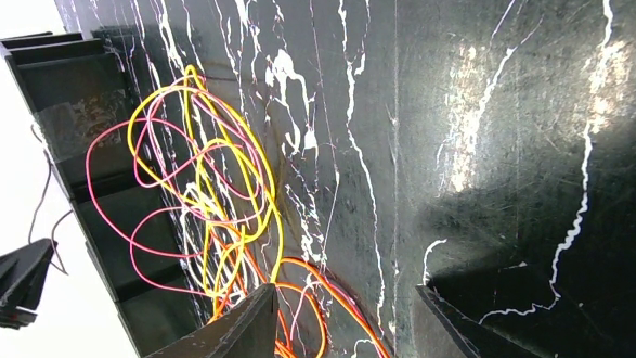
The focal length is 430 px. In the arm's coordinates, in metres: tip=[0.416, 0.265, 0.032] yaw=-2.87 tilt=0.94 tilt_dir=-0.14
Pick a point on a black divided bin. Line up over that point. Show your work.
Black divided bin: pixel (70, 82)
Where the gripper would land: (388, 269)
Gap right in the image ≈ -0.337 m
Gap up in the image ≈ 0.026 m
Image right, in the arm's axes = (cos(yaw), sin(yaw)) = (cos(-2.87), sin(-2.87)) = (-0.963, -0.268)
Image up, in the arm's axes = (-sin(yaw), cos(yaw)) = (0.268, -0.963)
Move = gap right × image right + gap up × image up = -0.337 × (-0.963, -0.268) + 0.026 × (0.268, -0.963) = (0.331, 0.065) m
New position = tip + move = (0.416, 0.265) + (0.331, 0.065) = (0.747, 0.330) m
Distance to move = √(0.331² + 0.065²) = 0.337 m
Lined up to begin with (within 0.02 m)? 0.337 ≥ 0.02, so no
